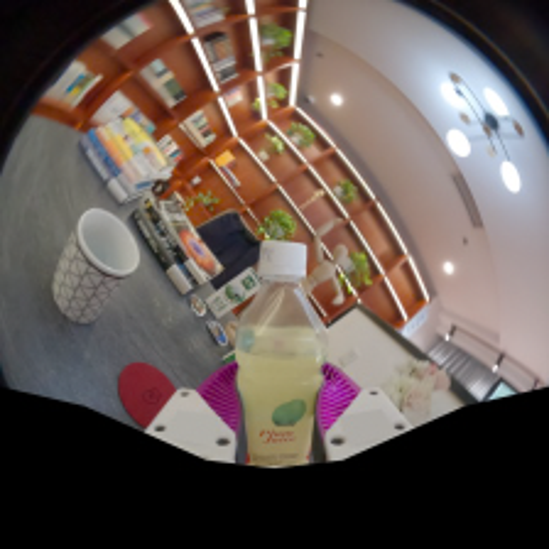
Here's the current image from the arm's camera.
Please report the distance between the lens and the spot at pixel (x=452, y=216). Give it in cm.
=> 155.0 centimeters
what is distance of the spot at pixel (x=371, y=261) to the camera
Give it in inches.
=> 97.2 inches
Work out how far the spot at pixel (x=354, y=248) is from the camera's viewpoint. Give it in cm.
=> 246.9 centimeters
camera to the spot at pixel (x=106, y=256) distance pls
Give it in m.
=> 0.170 meters
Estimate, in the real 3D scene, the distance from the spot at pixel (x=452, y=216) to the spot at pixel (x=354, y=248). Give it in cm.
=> 128.4 centimeters
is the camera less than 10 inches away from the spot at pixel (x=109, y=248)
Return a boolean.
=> true
